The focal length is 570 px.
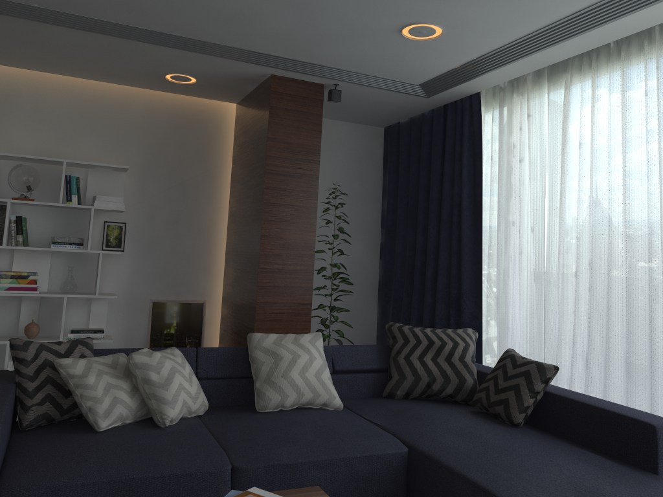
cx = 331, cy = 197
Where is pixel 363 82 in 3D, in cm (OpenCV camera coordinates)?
(26, -92, 456)

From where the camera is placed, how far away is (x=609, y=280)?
348cm

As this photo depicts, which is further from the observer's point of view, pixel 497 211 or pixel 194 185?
pixel 194 185

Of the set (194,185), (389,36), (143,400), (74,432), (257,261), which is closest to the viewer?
(74,432)

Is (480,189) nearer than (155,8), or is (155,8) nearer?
(155,8)

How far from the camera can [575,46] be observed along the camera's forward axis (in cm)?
362

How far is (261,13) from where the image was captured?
3378 millimetres

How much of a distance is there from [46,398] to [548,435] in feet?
7.94

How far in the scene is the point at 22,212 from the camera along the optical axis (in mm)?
4722

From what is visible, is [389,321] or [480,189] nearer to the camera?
[480,189]

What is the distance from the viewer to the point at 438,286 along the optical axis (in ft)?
16.1

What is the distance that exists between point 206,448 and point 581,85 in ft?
10.4

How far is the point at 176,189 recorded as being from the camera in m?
5.25

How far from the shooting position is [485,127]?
4.67m

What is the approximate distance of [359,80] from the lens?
14.8 ft

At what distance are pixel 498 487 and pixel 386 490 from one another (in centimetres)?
56

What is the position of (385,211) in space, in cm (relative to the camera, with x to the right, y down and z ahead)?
(56, 14, 591)

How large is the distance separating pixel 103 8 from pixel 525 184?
3074 millimetres

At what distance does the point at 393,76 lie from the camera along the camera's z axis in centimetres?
437

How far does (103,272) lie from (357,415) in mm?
2862

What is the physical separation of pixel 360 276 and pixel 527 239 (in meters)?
2.08

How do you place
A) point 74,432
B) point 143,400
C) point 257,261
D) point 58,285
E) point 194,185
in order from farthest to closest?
point 194,185 > point 58,285 > point 257,261 > point 143,400 > point 74,432

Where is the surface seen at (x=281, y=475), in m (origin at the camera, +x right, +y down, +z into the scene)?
(-0.21, 1.14, 2.34)
